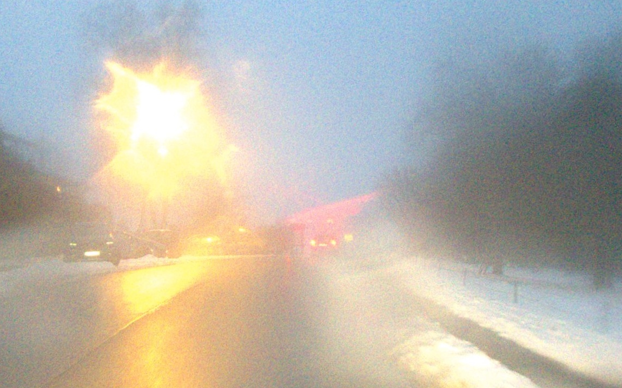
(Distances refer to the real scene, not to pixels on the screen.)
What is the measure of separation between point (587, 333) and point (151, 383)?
5.52 metres

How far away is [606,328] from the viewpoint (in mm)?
11860

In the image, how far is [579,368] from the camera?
8.84 meters

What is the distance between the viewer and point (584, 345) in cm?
966

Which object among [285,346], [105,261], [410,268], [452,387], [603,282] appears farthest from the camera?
[603,282]

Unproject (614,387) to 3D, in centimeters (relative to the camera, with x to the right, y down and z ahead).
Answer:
(263, 161, 780)

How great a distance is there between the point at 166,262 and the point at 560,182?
15.1 meters

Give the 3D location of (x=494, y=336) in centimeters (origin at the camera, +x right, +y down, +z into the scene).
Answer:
(229, 171, 1112)

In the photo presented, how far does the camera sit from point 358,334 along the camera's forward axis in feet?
39.4

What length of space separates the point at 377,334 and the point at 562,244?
19.2 metres

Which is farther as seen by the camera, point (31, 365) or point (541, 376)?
point (31, 365)

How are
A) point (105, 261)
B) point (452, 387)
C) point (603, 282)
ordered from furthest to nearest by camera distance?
point (603, 282), point (105, 261), point (452, 387)

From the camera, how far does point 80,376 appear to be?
27.0ft

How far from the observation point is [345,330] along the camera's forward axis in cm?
1219

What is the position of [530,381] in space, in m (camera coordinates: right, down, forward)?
(1.91, 1.56, 7.78)

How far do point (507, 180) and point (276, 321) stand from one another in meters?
20.7

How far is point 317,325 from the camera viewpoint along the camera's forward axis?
42.8 ft

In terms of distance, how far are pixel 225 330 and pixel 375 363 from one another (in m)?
3.01

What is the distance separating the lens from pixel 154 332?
11.8 meters

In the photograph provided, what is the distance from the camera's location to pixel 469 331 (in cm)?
1148

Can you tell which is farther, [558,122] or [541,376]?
[558,122]

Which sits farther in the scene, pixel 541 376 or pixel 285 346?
pixel 285 346

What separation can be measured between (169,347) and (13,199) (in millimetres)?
24910
